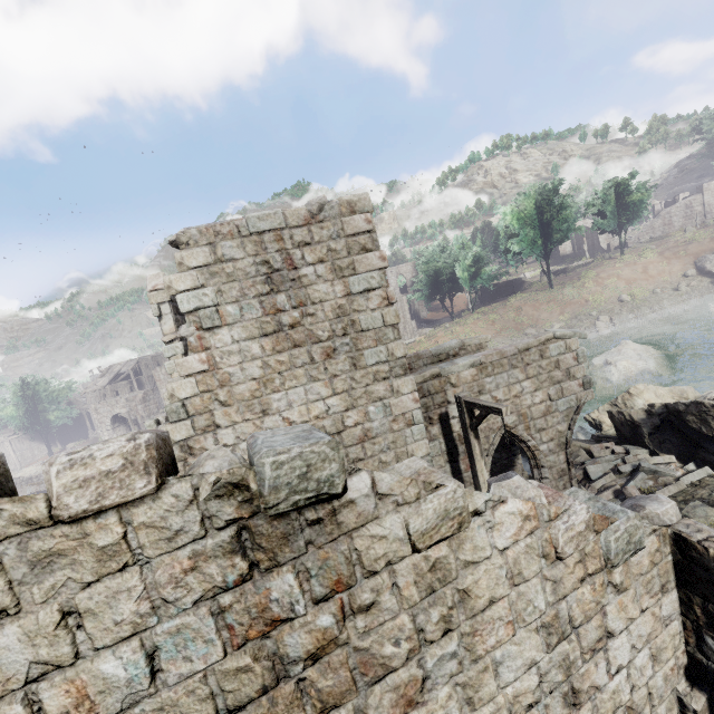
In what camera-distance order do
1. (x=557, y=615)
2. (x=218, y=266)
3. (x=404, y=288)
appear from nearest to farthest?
(x=557, y=615), (x=218, y=266), (x=404, y=288)

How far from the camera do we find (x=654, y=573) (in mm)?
4746

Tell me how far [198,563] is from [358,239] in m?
6.80

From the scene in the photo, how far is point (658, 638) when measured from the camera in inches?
190

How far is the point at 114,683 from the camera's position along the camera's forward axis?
8.18 feet

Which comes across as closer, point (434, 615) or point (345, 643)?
point (345, 643)

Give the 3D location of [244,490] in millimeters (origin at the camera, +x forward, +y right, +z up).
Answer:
(2783, -874, -1039)

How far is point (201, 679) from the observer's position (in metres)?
2.69

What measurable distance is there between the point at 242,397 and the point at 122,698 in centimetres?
540

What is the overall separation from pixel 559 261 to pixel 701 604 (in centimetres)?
8138

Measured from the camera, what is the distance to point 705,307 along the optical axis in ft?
107

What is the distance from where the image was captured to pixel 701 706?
4840 mm

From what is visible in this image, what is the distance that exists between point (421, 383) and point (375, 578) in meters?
6.83

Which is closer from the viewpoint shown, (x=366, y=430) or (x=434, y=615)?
(x=434, y=615)

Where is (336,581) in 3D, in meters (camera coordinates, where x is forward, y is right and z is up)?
(3.06, -0.18, -1.92)

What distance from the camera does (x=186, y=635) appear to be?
265cm

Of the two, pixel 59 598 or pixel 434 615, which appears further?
pixel 434 615

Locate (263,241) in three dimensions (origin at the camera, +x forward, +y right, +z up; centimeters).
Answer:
(747, -195, 242)

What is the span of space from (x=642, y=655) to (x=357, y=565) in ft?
14.9

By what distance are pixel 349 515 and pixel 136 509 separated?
1.63 meters

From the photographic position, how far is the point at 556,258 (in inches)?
3034

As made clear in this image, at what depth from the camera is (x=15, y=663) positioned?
2299 millimetres

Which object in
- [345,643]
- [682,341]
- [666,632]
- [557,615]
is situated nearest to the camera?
[345,643]
